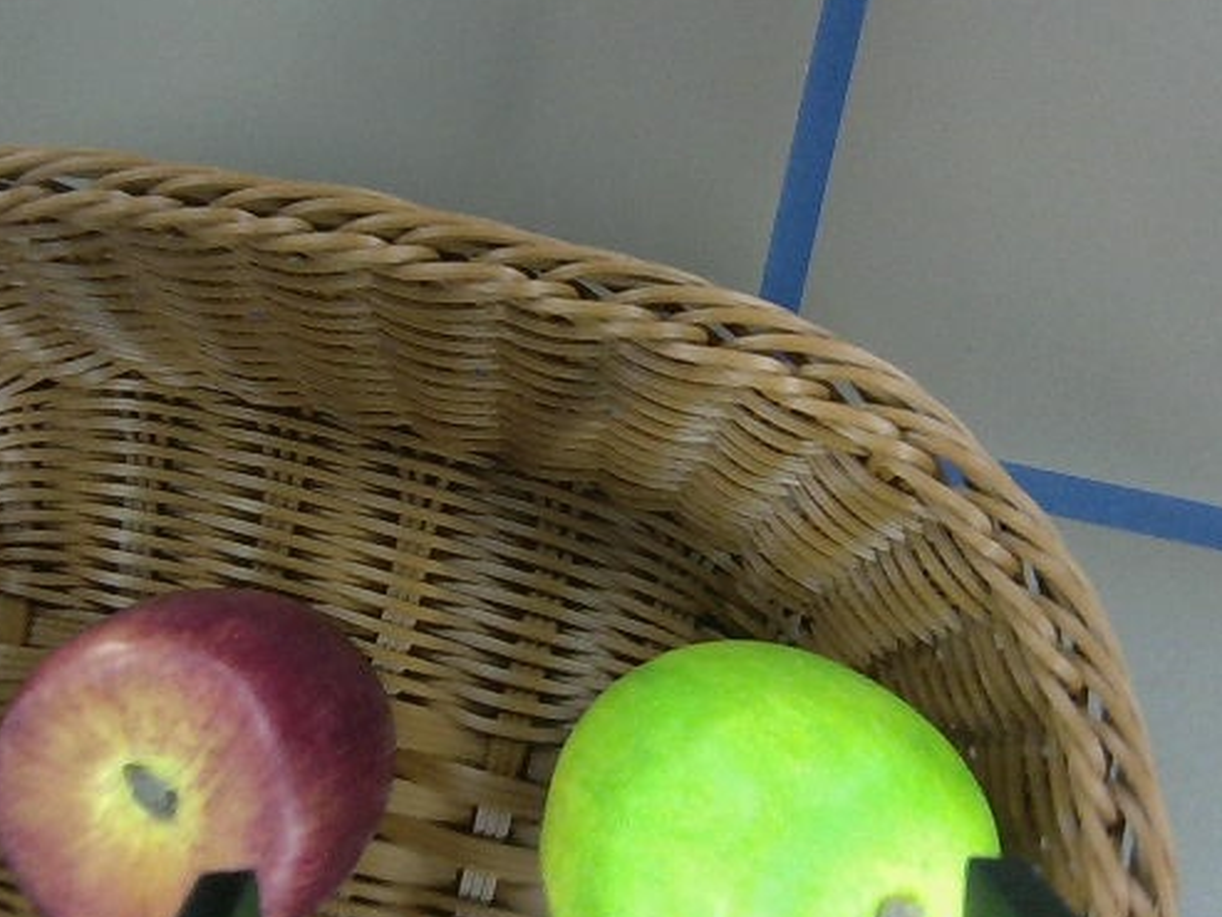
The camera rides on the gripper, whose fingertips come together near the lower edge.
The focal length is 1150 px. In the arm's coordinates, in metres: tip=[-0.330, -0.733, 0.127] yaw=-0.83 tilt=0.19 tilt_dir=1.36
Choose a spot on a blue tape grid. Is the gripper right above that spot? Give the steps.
Blue tape grid: at (1079, 499)
Going straight down, the gripper lands at: (616, 819)
Gap right in the picture: about 0.102 m
Gap up in the picture: about 0.054 m
Picture right, in the arm's axes = (cos(yaw), sin(yaw)) = (cos(-0.83), sin(-0.83)) = (0.675, -0.738)
Picture up, in the arm's axes = (-sin(yaw), cos(yaw)) = (0.738, 0.675)
Move = gap right * picture right + gap up * picture up = 0.102 * (0.675, -0.738) + 0.054 * (0.738, 0.675) = (0.109, -0.039) m
New position = tip + move = (-0.330, -0.733) + (0.109, -0.039) = (-0.221, -0.772) m
Distance to move = sqrt(0.109^2 + (-0.039)^2) = 0.116 m
Lined up (within 0.02 m)? 0.116 >= 0.02, so no
